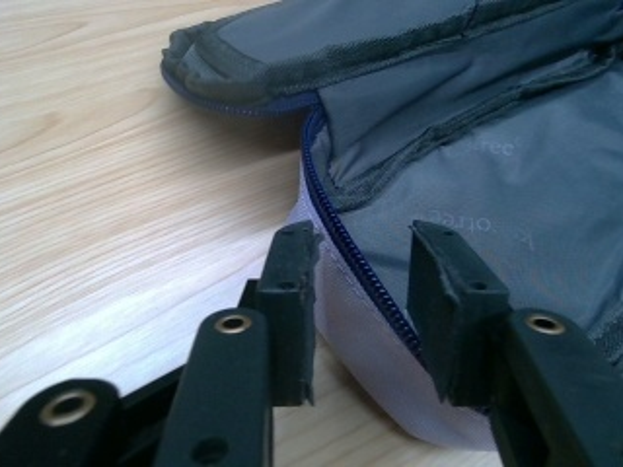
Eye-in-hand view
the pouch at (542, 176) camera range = 17.2 cm
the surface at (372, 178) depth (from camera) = 16.3 cm
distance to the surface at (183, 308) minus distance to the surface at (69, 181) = -2.4 cm
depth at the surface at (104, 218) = 15.3 cm
